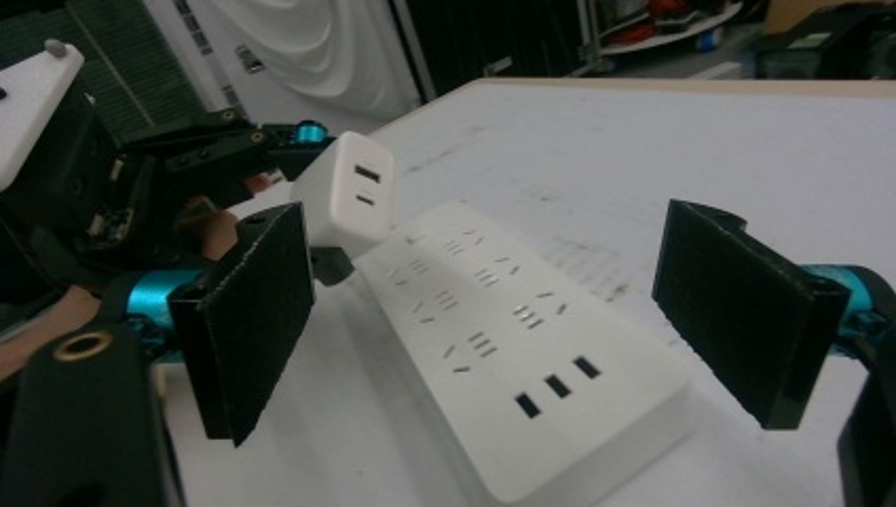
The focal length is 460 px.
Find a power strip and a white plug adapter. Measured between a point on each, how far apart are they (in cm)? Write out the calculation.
Power strip: at (558, 387), depth ≈ 17.7 cm
White plug adapter: at (343, 186), depth ≈ 17.9 cm
Difference in the image plane ≈ 11.4 cm
Depth difference = 17.9 - 17.7 = 0.2 cm
Total distance = √(difference in the image plane² + depth difference²) = √(11.4² + 0.2²) = 11.4 cm
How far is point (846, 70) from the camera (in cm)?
129.1
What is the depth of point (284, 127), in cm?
22.1
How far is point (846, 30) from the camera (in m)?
1.254
